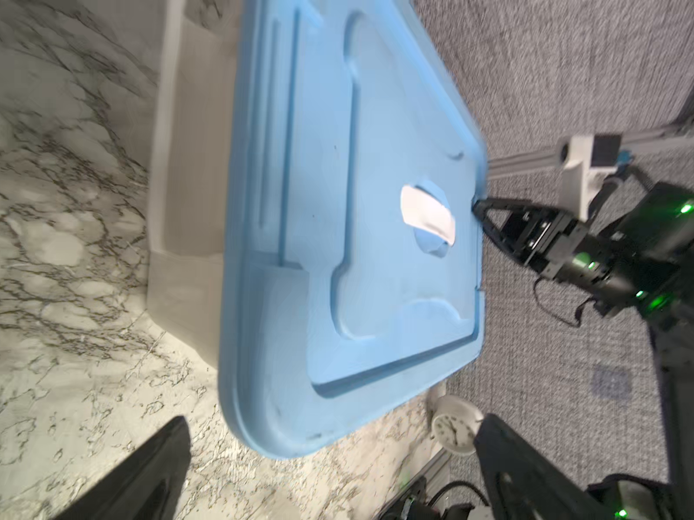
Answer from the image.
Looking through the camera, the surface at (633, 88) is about 0.574 m away.
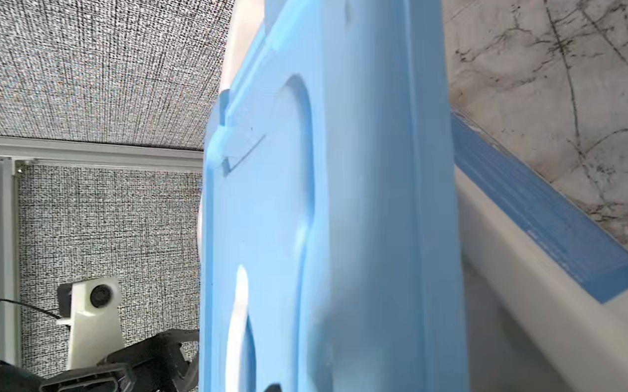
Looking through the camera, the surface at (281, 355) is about 0.116 m away.
